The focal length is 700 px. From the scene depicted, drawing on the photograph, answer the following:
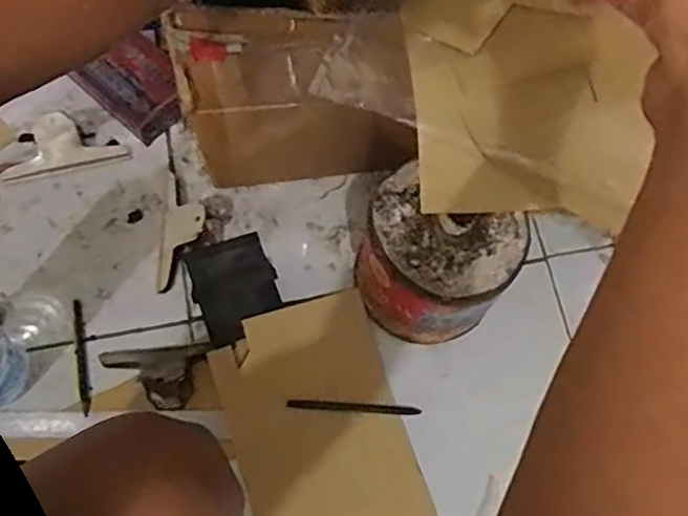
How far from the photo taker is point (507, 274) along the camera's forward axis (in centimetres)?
63.1

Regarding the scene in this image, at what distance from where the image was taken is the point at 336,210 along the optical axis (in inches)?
31.97

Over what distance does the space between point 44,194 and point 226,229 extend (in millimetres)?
212

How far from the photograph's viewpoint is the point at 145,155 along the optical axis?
825 mm

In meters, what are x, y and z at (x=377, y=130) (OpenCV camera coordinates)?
(0.035, -0.134, 0.739)

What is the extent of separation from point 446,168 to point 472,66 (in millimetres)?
78

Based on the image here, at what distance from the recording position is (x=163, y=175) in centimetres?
81.6

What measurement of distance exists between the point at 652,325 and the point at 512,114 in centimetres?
33.9

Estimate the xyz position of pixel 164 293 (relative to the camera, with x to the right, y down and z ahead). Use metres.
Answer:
(-0.196, 0.038, 0.767)

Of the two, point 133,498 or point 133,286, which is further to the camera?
point 133,286

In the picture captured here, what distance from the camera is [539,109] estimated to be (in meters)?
0.54

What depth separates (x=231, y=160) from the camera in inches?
29.81

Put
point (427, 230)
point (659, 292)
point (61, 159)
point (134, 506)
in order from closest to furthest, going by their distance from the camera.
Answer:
point (659, 292)
point (134, 506)
point (427, 230)
point (61, 159)

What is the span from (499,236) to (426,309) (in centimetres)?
9.5

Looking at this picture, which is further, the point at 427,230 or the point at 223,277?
the point at 223,277

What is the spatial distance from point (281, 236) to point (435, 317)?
0.705 ft

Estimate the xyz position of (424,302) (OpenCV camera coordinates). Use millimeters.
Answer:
(73, 41, 644)

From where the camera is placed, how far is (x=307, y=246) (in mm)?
792

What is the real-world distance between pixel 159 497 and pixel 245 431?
1.222 feet

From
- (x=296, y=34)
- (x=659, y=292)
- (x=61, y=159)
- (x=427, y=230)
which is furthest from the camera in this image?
(x=61, y=159)

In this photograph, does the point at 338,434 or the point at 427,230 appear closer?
the point at 427,230

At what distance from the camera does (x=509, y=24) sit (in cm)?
53.2

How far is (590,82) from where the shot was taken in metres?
0.52
